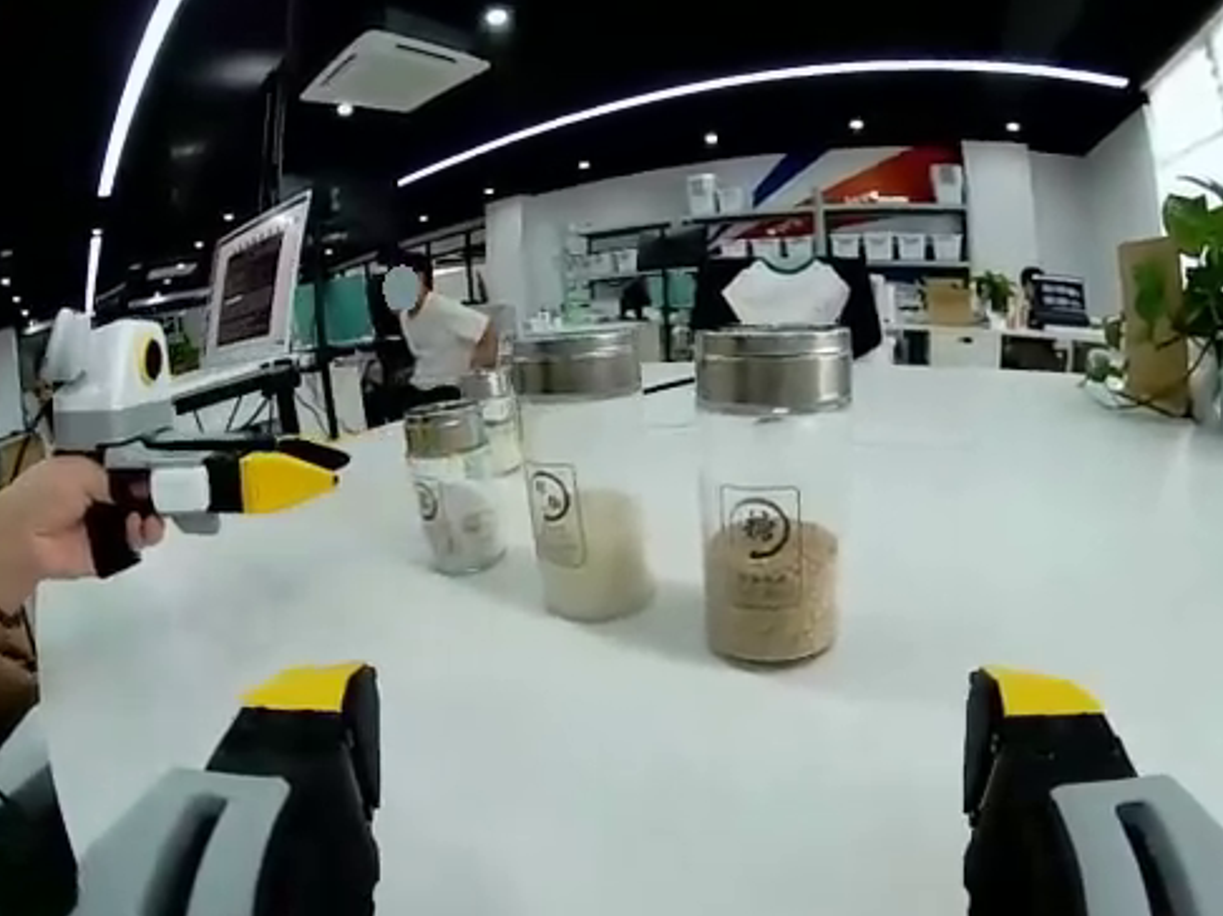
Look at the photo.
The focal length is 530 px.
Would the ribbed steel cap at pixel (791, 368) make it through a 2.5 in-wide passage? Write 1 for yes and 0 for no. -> 1
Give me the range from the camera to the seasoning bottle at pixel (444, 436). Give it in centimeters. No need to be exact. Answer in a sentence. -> The seasoning bottle at pixel (444, 436) appears at a camera distance of 25 cm.
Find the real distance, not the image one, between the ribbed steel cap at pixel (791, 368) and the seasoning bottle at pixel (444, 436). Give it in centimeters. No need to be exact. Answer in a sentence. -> The distance separating the ribbed steel cap at pixel (791, 368) and the seasoning bottle at pixel (444, 436) is roughly 18 cm.
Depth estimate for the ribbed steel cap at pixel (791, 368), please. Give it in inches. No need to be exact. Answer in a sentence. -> The ribbed steel cap at pixel (791, 368) lies at roughly 6 in from the camera.
